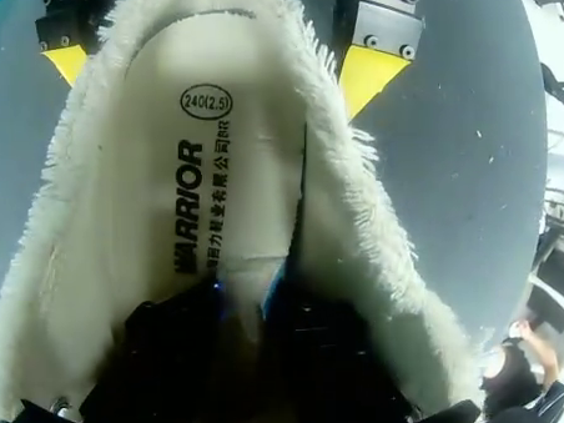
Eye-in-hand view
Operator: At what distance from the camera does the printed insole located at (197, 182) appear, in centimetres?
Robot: Estimated at 8.9 centimetres.
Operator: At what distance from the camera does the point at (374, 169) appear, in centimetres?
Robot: Estimated at 11.1 centimetres.
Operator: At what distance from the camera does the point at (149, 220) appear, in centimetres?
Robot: Estimated at 8.8 centimetres.
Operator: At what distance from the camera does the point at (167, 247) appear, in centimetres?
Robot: Estimated at 9.2 centimetres.
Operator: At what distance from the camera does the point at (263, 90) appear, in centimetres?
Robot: Estimated at 7.5 centimetres.
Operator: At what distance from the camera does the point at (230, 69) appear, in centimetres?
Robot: Estimated at 7.2 centimetres.
